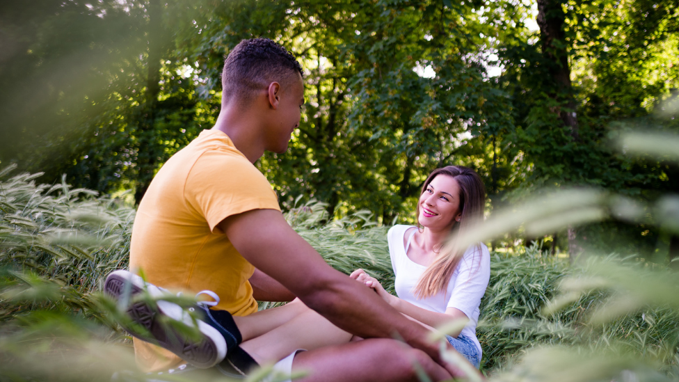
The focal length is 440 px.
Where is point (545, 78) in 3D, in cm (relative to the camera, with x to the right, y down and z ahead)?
(294, -161, 613)

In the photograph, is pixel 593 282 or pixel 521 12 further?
pixel 521 12

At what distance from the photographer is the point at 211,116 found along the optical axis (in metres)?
7.52

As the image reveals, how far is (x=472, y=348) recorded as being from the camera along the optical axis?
6.54ft

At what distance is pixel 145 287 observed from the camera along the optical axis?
803mm

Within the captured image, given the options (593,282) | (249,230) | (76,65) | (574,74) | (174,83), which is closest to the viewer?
(593,282)

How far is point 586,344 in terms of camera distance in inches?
94.5

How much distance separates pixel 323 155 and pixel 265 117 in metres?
6.06

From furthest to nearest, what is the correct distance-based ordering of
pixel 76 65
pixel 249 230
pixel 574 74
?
1. pixel 574 74
2. pixel 249 230
3. pixel 76 65

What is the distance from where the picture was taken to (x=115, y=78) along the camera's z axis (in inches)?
36.9

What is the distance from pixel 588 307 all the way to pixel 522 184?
151 inches

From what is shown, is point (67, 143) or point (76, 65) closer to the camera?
point (76, 65)

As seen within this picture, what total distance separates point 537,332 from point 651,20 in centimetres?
650

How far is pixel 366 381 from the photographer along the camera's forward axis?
124 cm

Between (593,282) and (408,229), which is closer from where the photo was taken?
(593,282)

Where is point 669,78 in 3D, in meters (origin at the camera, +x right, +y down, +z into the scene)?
(5.95, -2.03, 7.54)

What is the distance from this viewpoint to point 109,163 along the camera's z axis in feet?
21.7

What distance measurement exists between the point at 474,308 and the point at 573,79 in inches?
325

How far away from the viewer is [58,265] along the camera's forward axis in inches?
113

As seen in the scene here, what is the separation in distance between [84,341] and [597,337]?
275 cm

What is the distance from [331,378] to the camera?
125cm

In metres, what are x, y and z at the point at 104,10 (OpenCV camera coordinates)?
(-0.38, -0.29, 0.76)

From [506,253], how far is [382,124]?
2.22 metres
